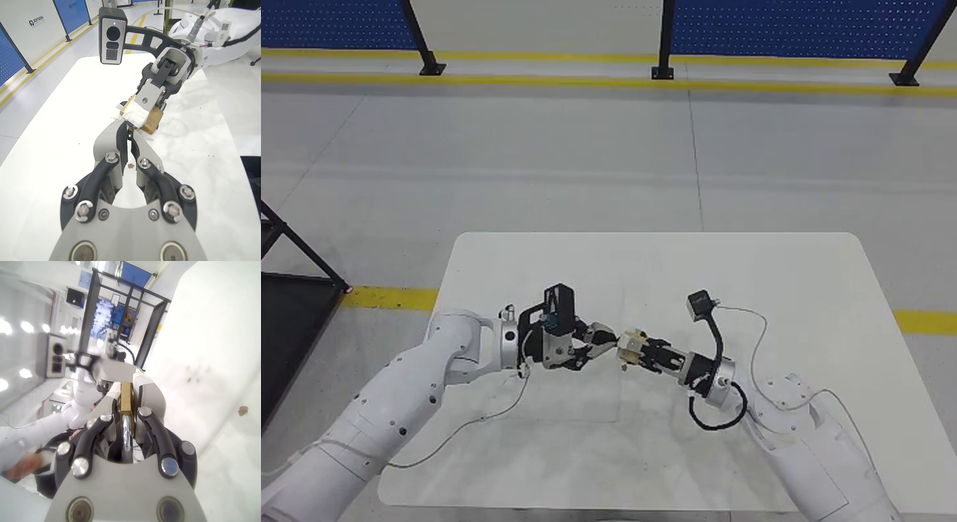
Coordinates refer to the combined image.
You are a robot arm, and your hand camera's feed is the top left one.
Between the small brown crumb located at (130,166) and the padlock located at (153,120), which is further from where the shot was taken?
the small brown crumb
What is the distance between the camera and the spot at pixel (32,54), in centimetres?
200.5 centimetres
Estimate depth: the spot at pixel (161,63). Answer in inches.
4.9 inches
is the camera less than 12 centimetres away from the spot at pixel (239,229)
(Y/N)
N
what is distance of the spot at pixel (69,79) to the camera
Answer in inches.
20.0 inches
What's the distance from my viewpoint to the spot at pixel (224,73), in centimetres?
150.4 centimetres
